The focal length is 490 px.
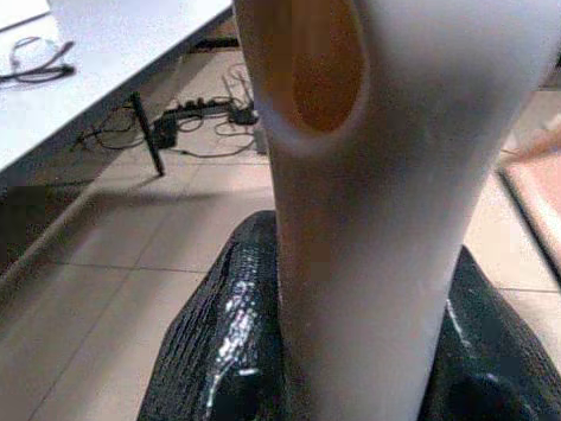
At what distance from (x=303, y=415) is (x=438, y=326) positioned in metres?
0.022

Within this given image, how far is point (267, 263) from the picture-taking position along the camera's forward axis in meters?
0.068

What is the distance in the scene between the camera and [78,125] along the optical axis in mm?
439

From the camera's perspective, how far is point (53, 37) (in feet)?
2.124

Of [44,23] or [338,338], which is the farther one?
[44,23]

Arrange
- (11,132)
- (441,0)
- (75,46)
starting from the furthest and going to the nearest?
(75,46) > (11,132) > (441,0)

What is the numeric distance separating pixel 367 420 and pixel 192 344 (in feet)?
0.080

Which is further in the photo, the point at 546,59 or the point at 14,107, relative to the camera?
the point at 14,107

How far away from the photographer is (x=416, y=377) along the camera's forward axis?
0.199 ft

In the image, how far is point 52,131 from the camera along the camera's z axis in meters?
0.412

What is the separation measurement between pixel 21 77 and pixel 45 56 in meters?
0.066

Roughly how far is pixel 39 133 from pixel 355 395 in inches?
16.58

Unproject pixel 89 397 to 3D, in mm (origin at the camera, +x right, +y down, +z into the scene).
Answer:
(-354, 347, 926)

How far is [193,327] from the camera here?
6.4cm

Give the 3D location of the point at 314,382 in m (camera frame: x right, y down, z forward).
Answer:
(0.004, 0.022, 0.062)

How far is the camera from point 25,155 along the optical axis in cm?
38.9

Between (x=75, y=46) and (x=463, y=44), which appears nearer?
(x=463, y=44)

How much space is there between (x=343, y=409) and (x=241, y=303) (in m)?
0.019

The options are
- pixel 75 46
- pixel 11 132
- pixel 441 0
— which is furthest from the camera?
pixel 75 46

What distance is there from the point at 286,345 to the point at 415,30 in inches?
1.62

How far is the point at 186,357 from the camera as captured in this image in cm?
6.1

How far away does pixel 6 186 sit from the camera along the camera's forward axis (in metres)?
0.377

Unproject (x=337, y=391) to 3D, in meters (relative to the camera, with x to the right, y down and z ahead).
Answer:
(0.007, 0.022, 0.061)
